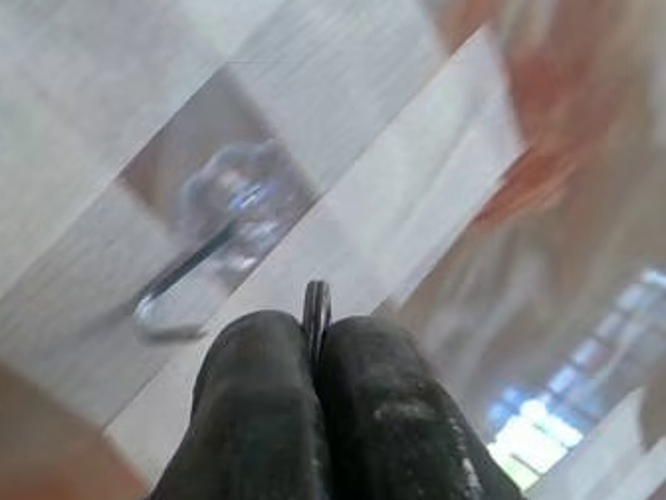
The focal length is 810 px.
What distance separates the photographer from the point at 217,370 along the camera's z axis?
0.088 meters

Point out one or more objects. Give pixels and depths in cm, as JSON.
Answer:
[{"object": "small metal hook", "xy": [195, 258], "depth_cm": 13.1}]

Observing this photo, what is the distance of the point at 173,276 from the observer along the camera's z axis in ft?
0.425

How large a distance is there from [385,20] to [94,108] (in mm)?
50

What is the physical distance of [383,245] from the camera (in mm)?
157

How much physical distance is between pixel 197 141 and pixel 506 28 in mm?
63

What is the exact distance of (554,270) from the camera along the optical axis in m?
0.198

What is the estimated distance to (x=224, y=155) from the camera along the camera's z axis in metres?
0.125

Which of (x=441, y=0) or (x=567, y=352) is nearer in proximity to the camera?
(x=441, y=0)

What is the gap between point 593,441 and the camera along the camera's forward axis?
261mm

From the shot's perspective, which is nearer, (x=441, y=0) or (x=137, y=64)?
(x=137, y=64)

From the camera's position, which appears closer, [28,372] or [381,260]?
[28,372]

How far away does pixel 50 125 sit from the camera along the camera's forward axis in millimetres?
105

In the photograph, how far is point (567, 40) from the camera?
16.1cm

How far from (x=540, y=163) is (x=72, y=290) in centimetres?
10.2

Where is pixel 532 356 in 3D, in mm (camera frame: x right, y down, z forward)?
(51, 28, 213)

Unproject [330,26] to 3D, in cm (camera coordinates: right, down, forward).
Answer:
(-0.1, -3.4, 12.6)
